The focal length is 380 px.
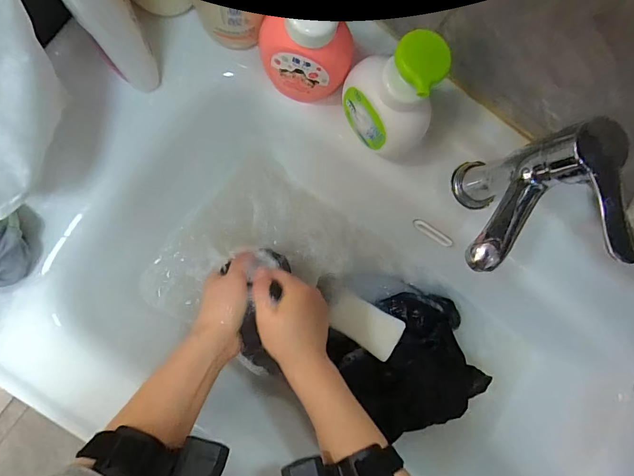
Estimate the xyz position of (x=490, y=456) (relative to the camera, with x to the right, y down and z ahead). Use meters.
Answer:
(0.233, 0.293, 0.507)

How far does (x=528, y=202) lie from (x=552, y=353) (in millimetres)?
294

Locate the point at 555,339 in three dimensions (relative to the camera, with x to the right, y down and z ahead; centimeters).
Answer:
(31.8, 13.5, 50.3)

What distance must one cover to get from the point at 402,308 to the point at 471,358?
135 mm

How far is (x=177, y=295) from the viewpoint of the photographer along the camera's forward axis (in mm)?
474

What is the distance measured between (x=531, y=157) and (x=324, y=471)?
31.7cm

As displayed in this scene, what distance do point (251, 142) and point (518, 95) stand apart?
0.989 feet

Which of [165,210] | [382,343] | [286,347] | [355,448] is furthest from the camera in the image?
[382,343]

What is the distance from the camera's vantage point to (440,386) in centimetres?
48.2

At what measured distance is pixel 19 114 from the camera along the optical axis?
10.05 inches

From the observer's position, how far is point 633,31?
245mm

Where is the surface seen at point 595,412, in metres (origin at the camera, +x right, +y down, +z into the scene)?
(0.356, 0.223, 0.484)

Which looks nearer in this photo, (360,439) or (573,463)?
(360,439)

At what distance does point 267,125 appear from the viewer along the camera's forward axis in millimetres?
472

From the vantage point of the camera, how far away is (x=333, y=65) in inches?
14.05

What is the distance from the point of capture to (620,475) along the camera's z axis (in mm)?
466

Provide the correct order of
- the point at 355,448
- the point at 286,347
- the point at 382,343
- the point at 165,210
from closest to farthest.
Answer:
the point at 355,448 → the point at 286,347 → the point at 165,210 → the point at 382,343

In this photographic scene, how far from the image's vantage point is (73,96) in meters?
0.393

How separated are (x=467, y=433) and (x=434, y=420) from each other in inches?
3.72

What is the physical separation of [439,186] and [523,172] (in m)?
0.118

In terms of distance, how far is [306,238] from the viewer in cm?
51.8

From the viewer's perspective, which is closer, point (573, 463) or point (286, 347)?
point (286, 347)

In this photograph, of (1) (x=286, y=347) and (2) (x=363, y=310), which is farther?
(2) (x=363, y=310)
